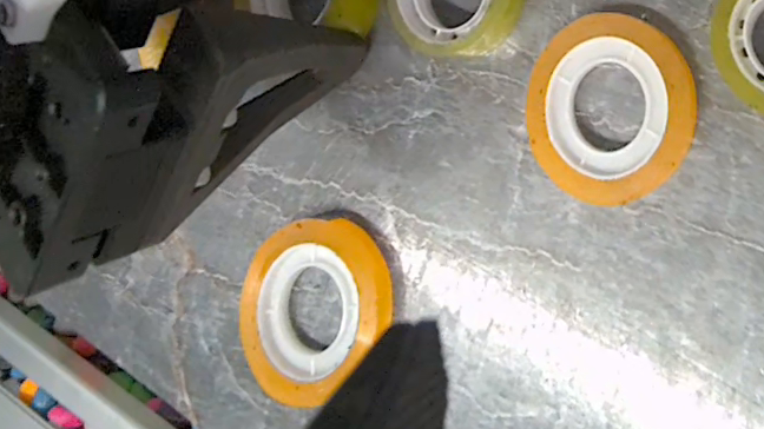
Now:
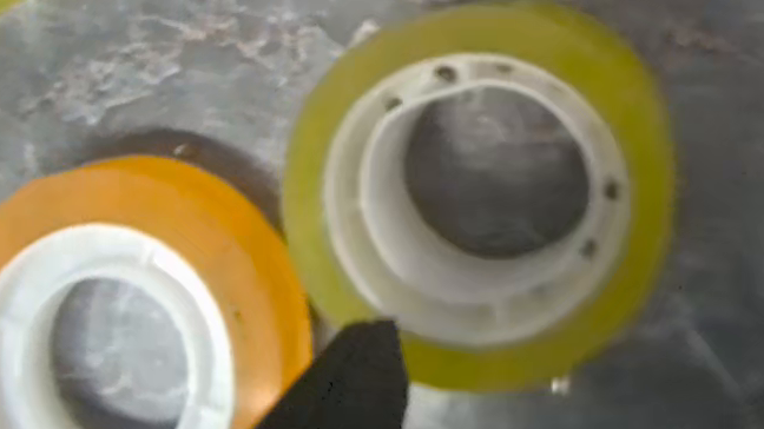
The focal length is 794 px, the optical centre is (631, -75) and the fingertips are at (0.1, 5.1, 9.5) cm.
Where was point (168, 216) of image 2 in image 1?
[643, 39]
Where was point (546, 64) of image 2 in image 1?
out of view
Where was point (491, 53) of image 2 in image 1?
out of view
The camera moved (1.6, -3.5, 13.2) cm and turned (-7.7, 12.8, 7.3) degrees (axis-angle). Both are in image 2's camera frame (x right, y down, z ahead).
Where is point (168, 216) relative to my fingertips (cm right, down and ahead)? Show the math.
Same point in image 1: (643, 39)
Lens distortion: small
With the camera's turn undone = (643, 39) rotated by (7.7, -12.8, -7.3) degrees = (472, -58)
Shift in x = 472 - 168 = 304 px
Pixels from centre = 472 - 631 = -159 px
Depth = (focal length * move right - pixels from centre * move ahead) / shift = (794 * 1.6 - (-159) * 13.2) / 304 = (1270.4 - (-2098.8)) / 304 = 3369.2 / 304 = 11.1 cm
Right of the camera ≈ -6.5 cm
Down from the camera ≈ 3.8 cm
Offset = (right, down, depth) - fingertips = (-6.5, 3.8, 11.1) - (0.1, 5.1, 9.5) = (-6.6, -1.3, 1.6) cm
Between the fingers? no
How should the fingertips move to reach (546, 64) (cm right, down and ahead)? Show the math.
Same point in image 1: out of view, so can't triangulate
Depth ≈ 9.7 cm
Right of the camera = (x - centre x) * depth / focal length = (546 - 631) * 9.7 / 794 = -1.0 cm
Down from the camera = (y - centre y) * depth / focal length = (64 - (-75)) * 9.7 / 794 = 1.7 cm
Offset = (right, down, depth) - fingertips = (-1.0, 1.7, 9.7) - (0.1, 5.1, 9.5) = (-1.1, -3.4, 0.2) cm
Between the fingers? no
